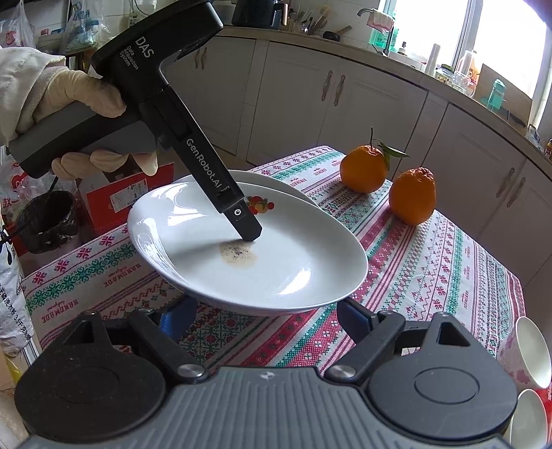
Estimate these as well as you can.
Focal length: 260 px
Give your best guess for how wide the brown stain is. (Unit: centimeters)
2.3 cm
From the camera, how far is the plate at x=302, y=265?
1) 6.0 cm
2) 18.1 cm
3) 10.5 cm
2
